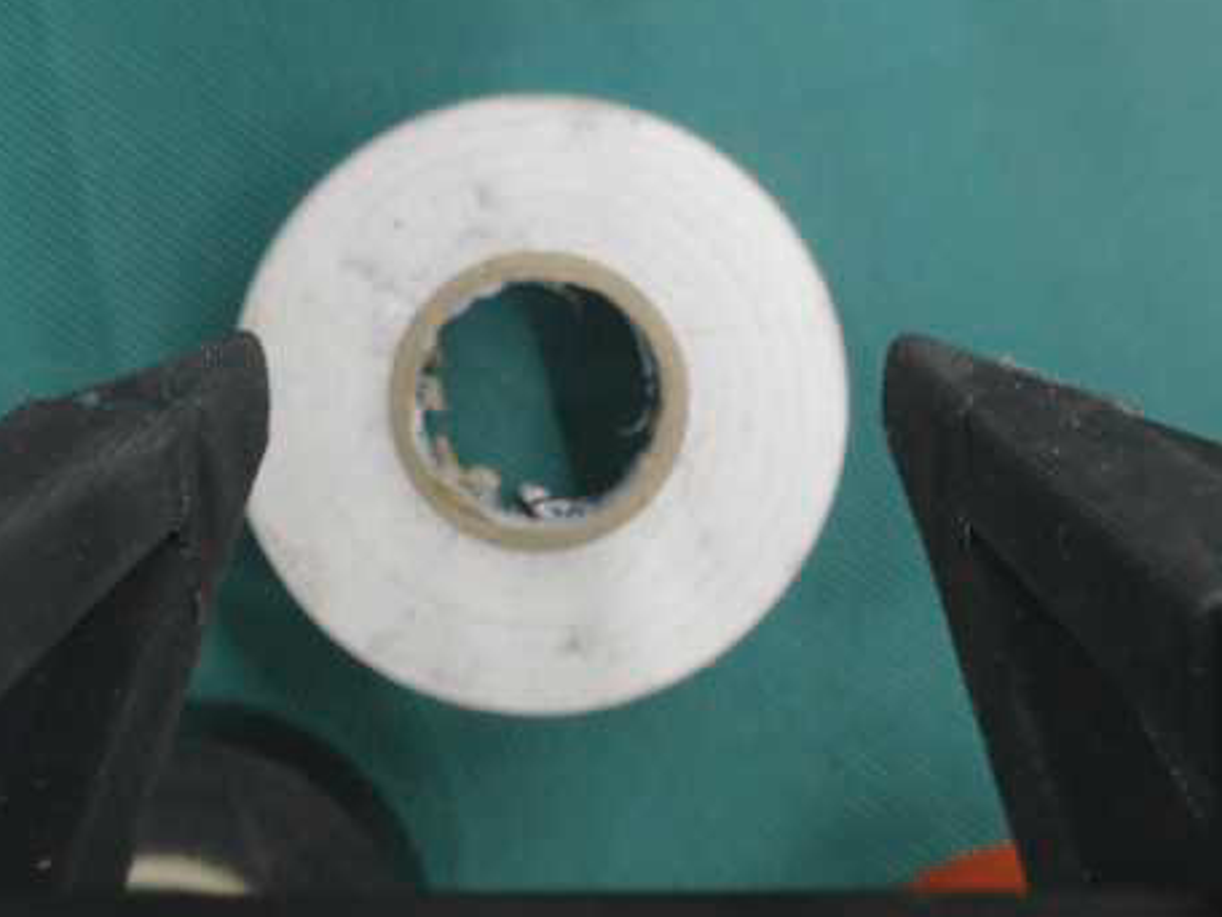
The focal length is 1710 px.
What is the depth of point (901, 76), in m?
0.233
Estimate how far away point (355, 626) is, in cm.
21.0
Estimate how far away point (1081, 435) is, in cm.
12.8
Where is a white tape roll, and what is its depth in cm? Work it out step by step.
Location: (489, 607)
Edge pixels: (545, 97), (545, 711)
Apparent size = 711 − 97 = 614 px
Physical size ≈ 7.6 cm
Depth = focal length × physical size / apparent size = 1710 × 7.6 / 614 = 21.2 cm
